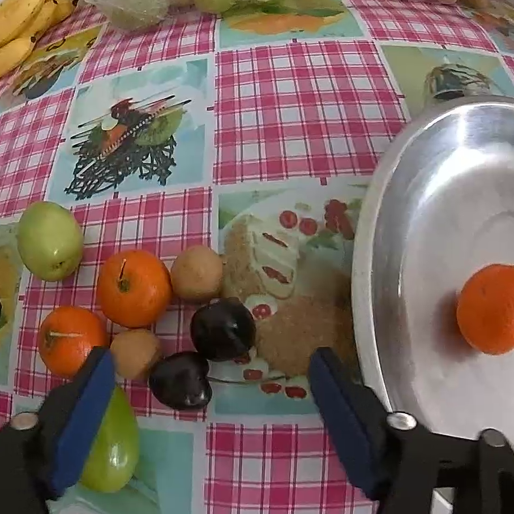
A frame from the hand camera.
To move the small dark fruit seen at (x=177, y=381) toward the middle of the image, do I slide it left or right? right
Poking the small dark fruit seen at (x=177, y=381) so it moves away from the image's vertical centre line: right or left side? right
